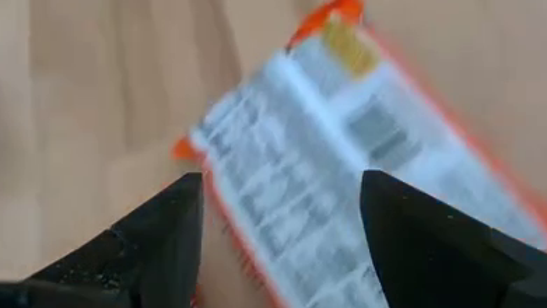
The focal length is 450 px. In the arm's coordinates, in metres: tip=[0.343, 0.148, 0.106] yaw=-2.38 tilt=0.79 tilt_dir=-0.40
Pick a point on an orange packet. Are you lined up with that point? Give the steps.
Orange packet: pixel (375, 157)
Going straight down, the gripper lands at: (335, 221)
Offset right in the image: about 0.017 m
Offset up in the image: about 0.024 m
Image right, in the arm's axes = (cos(yaw), sin(yaw)) = (cos(-2.38), sin(-2.38)) = (-0.724, -0.690)
Image up, in the arm's axes = (-sin(yaw), cos(yaw)) = (0.690, -0.724)
Move = offset right * image right + offset up * image up = 0.017 * (-0.724, -0.690) + 0.024 * (0.690, -0.724) = (0.004, -0.029) m
Target = tip + move = (0.343, 0.148) + (0.004, -0.029) = (0.347, 0.119) m
Distance to move = sqrt(0.004^2 + (-0.029)^2) = 0.029 m
Lined up (within 0.02 m)? 0.029 >= 0.02, so no
